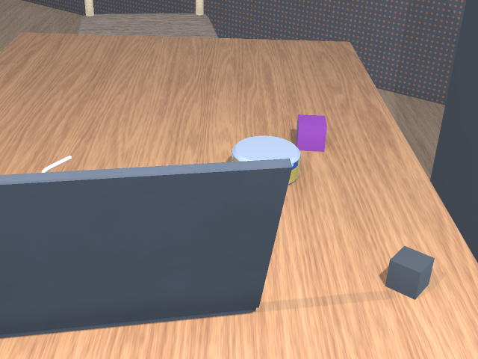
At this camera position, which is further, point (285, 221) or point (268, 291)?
point (285, 221)

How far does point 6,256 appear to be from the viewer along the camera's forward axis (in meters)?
0.437

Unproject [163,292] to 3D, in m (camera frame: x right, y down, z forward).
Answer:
(-0.062, 0.092, 0.508)

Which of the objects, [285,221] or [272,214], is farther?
[285,221]

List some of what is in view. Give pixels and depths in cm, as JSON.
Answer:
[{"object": "cube", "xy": [311, 132], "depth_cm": 84.1}]

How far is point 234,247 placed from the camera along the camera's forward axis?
475 mm

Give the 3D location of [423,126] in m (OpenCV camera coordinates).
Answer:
(0.757, -0.219, 2.572)

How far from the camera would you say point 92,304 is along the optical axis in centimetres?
50.4

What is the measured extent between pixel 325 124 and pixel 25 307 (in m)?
0.484

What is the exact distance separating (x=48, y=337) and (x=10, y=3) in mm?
4115

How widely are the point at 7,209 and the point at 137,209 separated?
8.2 cm

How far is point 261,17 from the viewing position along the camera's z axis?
318.5 centimetres

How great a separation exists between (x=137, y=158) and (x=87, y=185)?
16.72 inches

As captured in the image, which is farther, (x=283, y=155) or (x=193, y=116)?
(x=193, y=116)

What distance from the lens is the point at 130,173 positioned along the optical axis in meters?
0.396

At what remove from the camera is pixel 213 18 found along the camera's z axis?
3.362m

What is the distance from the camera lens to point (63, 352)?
508 mm

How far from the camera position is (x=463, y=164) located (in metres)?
1.298
